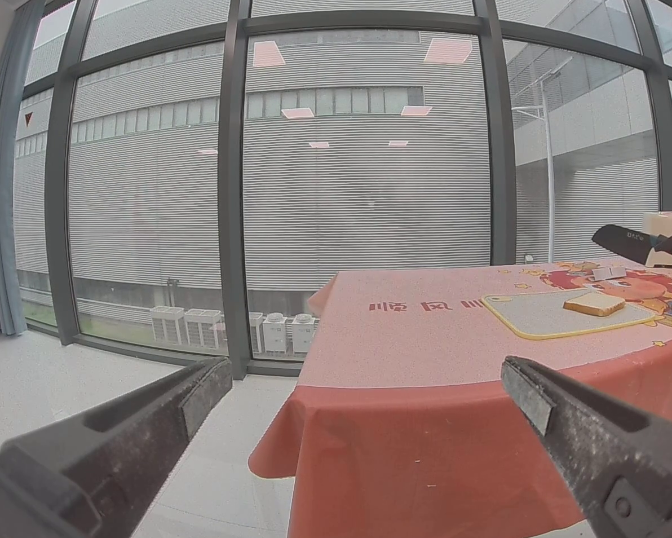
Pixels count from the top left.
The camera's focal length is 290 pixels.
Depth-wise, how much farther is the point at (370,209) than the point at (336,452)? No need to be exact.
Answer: The gap is 4 ft.
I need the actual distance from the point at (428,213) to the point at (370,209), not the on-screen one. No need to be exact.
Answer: They're about 1 ft apart.
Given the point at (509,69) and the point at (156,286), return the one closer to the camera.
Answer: The point at (509,69) is nearer the lens.
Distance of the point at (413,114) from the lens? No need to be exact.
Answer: The camera is 5 ft from the point at (413,114).
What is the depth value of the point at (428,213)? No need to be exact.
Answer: Approximately 5 ft.
